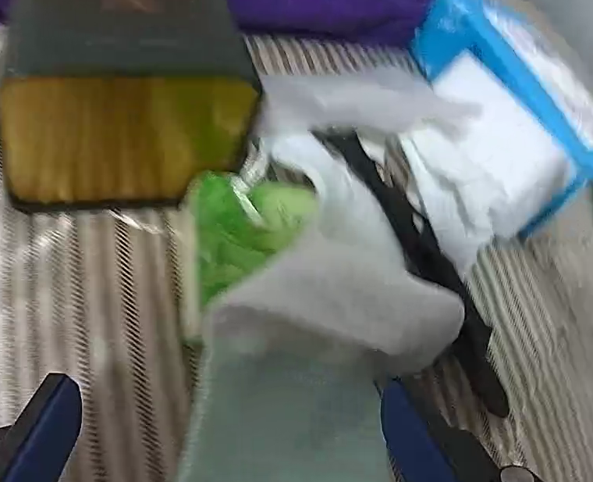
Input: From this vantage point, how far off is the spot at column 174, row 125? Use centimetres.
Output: Looks like 13.9 centimetres.
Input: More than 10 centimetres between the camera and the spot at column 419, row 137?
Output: Yes.
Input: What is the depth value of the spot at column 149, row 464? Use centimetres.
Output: 12.6 centimetres or so.
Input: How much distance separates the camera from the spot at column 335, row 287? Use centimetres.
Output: Estimated at 13.0 centimetres.
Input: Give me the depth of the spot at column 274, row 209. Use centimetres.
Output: Roughly 15.3 centimetres.
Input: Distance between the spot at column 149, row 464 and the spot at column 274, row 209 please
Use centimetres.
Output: About 8.8 centimetres.
